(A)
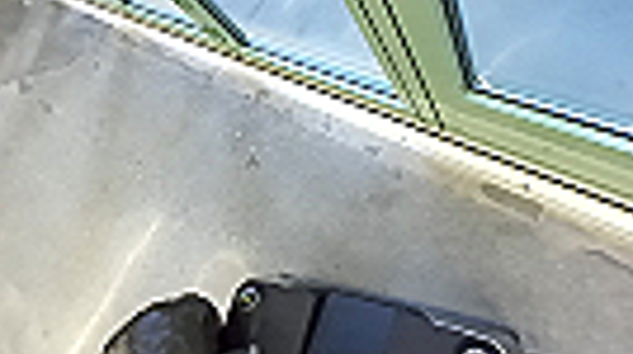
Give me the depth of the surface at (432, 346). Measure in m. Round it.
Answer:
0.8
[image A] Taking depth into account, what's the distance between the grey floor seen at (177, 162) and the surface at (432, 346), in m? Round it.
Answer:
1.2
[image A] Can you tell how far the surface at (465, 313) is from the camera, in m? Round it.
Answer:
1.0
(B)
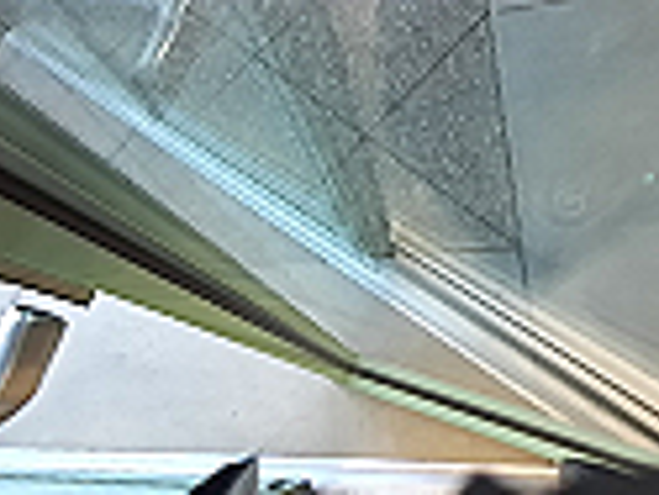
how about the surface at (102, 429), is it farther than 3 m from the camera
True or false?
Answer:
false
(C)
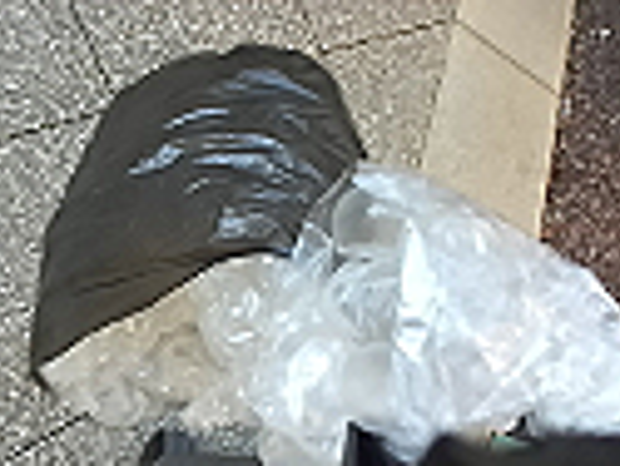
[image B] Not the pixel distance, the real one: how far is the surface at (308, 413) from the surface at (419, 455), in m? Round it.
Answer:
0.3
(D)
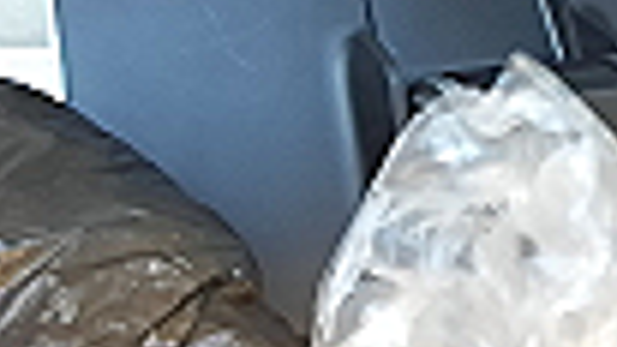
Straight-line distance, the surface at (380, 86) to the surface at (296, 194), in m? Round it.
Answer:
0.1
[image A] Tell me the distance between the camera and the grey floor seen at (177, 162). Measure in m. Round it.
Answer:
1.7
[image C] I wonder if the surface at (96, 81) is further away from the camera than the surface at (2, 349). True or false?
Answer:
true
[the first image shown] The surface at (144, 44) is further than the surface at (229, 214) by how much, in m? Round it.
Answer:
0.6
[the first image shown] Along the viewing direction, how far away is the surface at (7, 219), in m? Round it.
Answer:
2.1
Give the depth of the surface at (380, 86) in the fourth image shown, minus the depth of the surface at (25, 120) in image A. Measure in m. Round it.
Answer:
-1.9
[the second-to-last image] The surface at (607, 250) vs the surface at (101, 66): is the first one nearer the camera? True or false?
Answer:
false
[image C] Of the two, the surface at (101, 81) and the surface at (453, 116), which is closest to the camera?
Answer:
surface at (101, 81)
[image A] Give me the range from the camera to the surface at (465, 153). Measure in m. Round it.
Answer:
1.1
